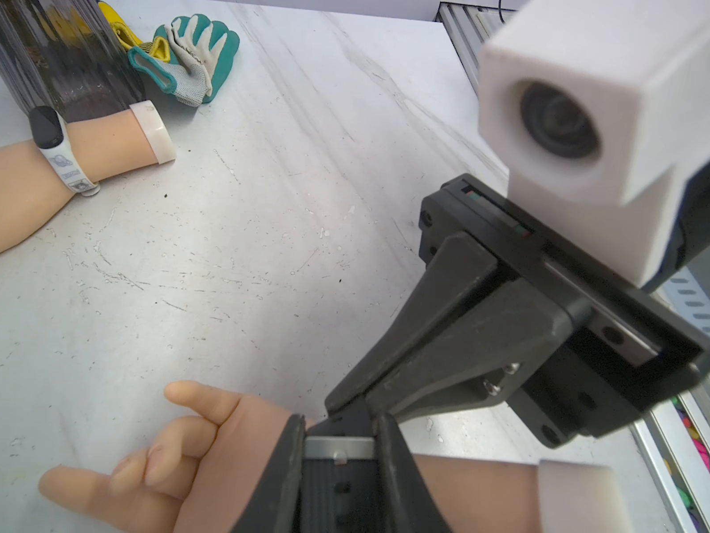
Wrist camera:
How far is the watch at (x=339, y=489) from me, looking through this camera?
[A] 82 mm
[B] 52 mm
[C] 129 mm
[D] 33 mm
A
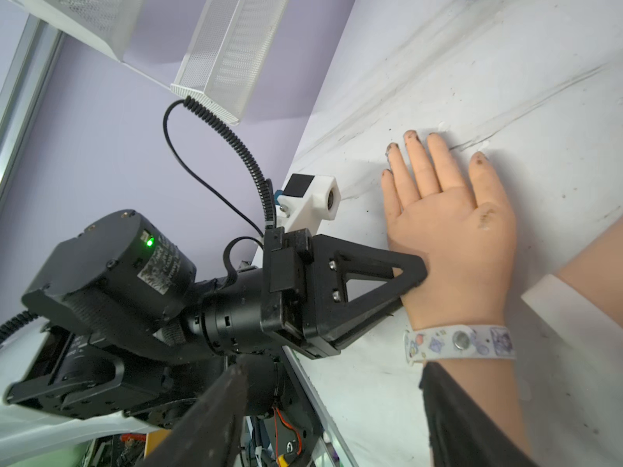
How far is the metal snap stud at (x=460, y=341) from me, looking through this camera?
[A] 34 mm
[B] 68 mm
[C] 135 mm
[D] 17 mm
C
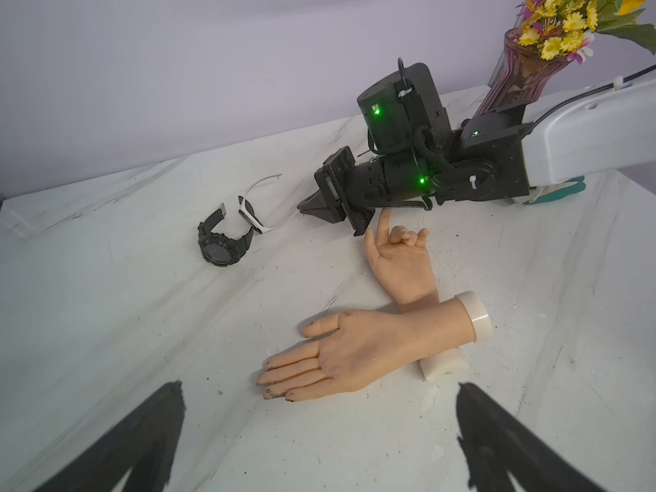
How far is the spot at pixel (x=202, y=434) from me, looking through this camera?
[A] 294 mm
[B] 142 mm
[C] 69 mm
A
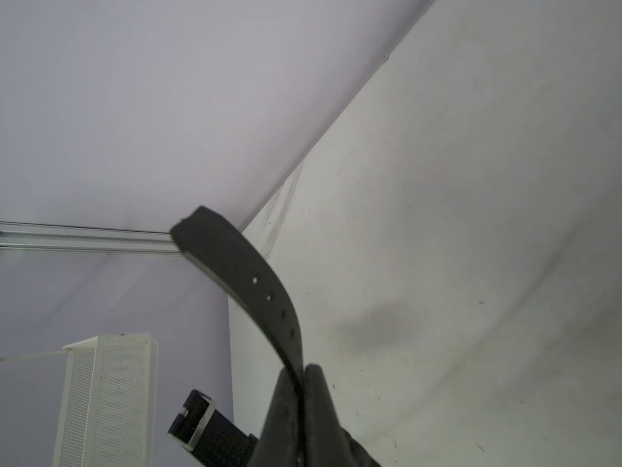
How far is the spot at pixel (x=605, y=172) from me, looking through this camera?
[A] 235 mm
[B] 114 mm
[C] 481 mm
B
